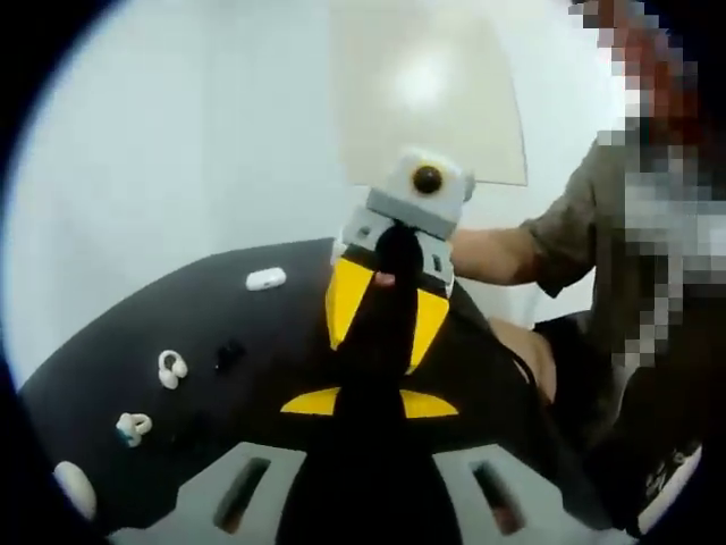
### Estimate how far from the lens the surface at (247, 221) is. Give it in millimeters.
677 mm.

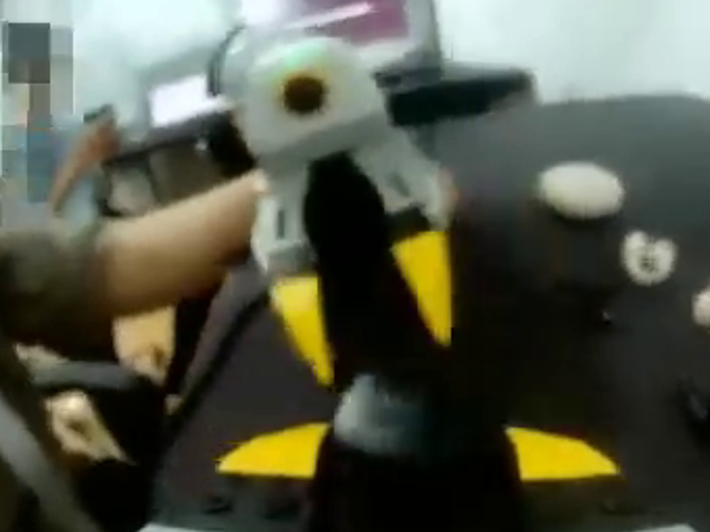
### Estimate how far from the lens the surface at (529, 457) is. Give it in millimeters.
89 mm.

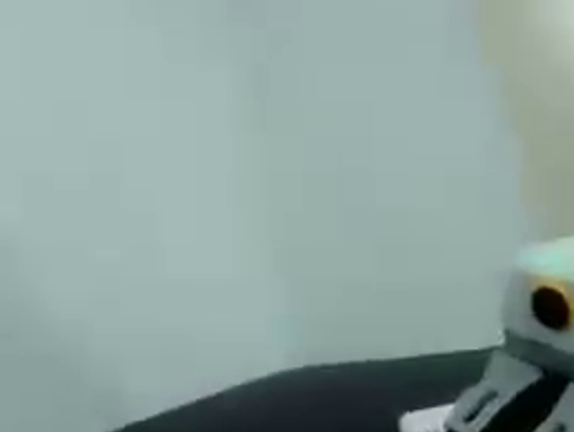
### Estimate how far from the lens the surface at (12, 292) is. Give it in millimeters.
508 mm.

